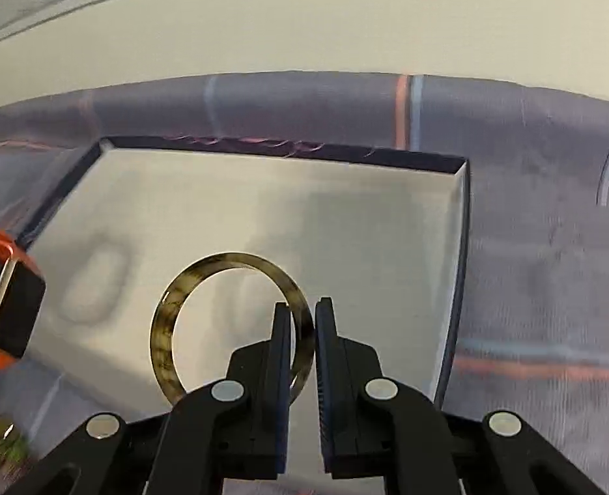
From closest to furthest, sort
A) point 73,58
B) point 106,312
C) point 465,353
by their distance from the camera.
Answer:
point 465,353 < point 106,312 < point 73,58

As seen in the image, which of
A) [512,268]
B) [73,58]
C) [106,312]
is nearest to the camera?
[512,268]

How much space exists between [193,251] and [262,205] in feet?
0.176

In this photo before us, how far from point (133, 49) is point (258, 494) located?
0.375 metres

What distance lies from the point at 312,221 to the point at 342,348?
0.509 ft

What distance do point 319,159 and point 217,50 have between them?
148mm

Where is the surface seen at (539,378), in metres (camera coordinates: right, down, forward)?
(0.112, 0.065, 0.161)

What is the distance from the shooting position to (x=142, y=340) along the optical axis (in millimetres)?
214

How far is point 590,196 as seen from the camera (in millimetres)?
253

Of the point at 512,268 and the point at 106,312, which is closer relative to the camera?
the point at 512,268

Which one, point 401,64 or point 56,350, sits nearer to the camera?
point 56,350

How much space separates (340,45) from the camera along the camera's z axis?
0.271 meters

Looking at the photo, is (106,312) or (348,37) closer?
(106,312)

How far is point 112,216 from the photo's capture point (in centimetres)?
28.5

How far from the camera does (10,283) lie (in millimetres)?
135

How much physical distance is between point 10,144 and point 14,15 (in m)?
0.200

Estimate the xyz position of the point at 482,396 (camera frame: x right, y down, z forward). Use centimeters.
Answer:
(8.3, 7.1, 16.5)

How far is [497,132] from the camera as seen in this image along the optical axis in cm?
25.3

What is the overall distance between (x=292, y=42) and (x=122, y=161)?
17.5 cm

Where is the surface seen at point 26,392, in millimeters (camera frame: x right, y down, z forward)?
(-179, 99, 202)

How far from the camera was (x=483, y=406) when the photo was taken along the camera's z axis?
0.162 m

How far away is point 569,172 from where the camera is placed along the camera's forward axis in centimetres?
25.0

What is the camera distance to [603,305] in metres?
0.172
